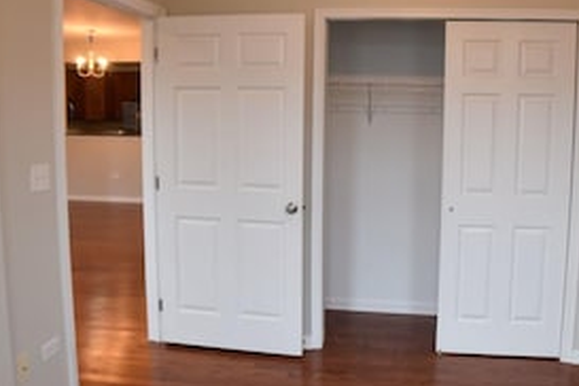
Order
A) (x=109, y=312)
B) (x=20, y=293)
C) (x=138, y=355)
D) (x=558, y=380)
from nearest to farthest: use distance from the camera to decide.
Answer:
(x=20, y=293), (x=558, y=380), (x=138, y=355), (x=109, y=312)

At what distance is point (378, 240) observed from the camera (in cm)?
338

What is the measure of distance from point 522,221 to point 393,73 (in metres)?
1.37

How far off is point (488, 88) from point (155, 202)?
2123mm

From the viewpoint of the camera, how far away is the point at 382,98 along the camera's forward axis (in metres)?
3.21

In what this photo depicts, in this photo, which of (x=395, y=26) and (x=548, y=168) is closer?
(x=548, y=168)

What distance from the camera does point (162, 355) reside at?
9.76ft

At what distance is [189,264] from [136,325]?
0.80 m

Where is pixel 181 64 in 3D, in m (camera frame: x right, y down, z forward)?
(-0.59, -0.77, 2.78)

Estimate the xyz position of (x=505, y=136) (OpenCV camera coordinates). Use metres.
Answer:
(1.32, -0.34, 2.52)

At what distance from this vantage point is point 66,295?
7.47 ft

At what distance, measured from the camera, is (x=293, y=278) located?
2.77 meters

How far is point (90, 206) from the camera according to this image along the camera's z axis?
7865mm

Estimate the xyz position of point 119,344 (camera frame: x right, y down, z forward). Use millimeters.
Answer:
(-1018, 949, 3142)

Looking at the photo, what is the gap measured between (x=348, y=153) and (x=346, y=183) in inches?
8.8

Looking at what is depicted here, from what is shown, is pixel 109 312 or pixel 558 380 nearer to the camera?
pixel 558 380

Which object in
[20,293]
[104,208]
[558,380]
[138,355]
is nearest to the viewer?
[20,293]

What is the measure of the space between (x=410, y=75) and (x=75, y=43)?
617 centimetres

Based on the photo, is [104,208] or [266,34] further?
[104,208]

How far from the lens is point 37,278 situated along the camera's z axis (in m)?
2.09

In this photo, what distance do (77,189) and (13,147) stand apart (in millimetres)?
6670

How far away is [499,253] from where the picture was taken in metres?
2.64

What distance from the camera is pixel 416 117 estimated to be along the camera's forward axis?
318 centimetres
